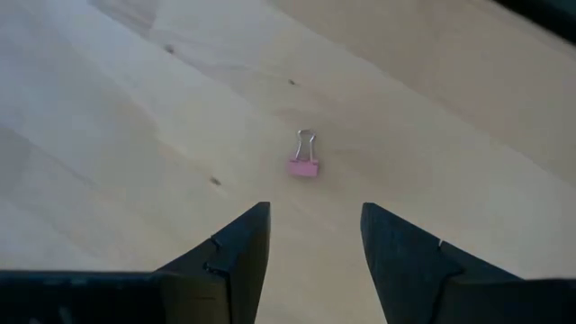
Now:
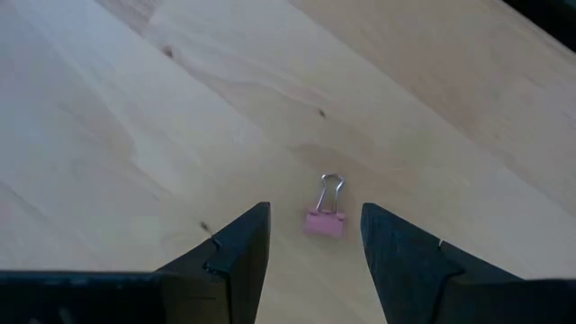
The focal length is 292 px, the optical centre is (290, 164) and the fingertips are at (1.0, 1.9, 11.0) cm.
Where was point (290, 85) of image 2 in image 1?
[267, 65]
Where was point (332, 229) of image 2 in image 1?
[309, 172]
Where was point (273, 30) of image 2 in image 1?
[249, 22]
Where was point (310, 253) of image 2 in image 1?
[294, 192]
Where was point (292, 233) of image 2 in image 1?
[279, 178]
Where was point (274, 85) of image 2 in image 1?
[254, 66]
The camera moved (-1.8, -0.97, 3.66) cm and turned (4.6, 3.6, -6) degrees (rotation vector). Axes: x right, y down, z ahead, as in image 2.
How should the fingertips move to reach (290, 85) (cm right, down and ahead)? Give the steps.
Match in image 1: (267, 65)
Lens distortion: small
Without the rotation = (267, 65) rotated by (-4.6, -3.6, 6) degrees = (258, 87)
Disparity in x = 258 - 290 = -32 px
Pixels from centre = 258 - 290 = -32 px
Depth = (focal length * move right - pixels from centre * move ahead) / disparity = (292 * (-1.8) - (-32) * 3.66) / (-32) = (-525.6 - (-117.12)) / (-32) = -408.48 / (-32) = 12.8 cm
Right of the camera = (x - centre x) * depth / focal length = (290 - 290) * 12.8 / 292 = 0.0 cm
Down from the camera = (y - centre y) * depth / focal length = (85 - 164) * 12.8 / 292 = -3.5 cm
From the fingertips = (right, down, depth) - fingertips = (0.0, -3.5, 12.8) - (1.0, 1.9, 11.0) = (-1.0, -5.4, 1.8) cm
Between the fingers? no
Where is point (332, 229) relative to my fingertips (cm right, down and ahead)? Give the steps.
Match in image 1: (309, 172)
Lens distortion: small
Without the rotation = (309, 172) rotated by (-4.6, -3.6, 6) degrees = (289, 196)
Disparity in x = 289 - 332 = -43 px
Pixels from centre = 289 - 290 = -1 px
Depth = (focal length * move right - pixels from centre * move ahead) / disparity = (292 * (-1.8) - (-1) * 3.66) / (-43) = (-525.6 - (-3.66)) / (-43) = -521.94 / (-43) = 12.1 cm
Right of the camera = (x - centre x) * depth / focal length = (332 - 290) * 12.1 / 292 = 1.7 cm
Down from the camera = (y - centre y) * depth / focal length = (229 - 164) * 12.1 / 292 = 2.7 cm
From the fingertips = (right, down, depth) - fingertips = (1.7, 2.7, 12.1) - (1.0, 1.9, 11.0) = (0.7, 0.8, 1.1) cm
Between the fingers? maybe
